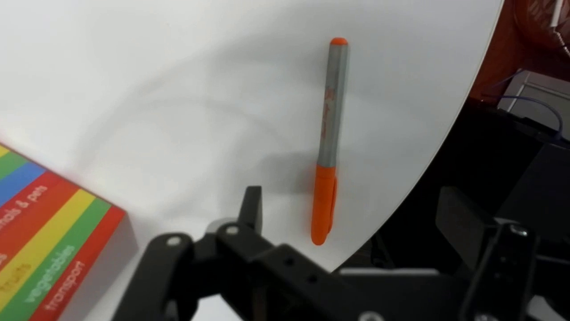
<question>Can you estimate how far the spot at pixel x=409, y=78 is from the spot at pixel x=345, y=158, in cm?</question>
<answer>~6.3 centimetres</answer>
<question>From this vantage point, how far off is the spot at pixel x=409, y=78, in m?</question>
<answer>The depth is 0.198 metres.</answer>
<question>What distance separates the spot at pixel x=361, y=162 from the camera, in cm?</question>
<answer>Roughly 22.0 centimetres from the viewpoint.</answer>
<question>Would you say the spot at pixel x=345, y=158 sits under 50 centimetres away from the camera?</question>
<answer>Yes</answer>
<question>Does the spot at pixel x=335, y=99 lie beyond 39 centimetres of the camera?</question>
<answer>No</answer>
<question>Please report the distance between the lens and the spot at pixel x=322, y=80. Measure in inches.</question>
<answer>7.6 inches from the camera.</answer>
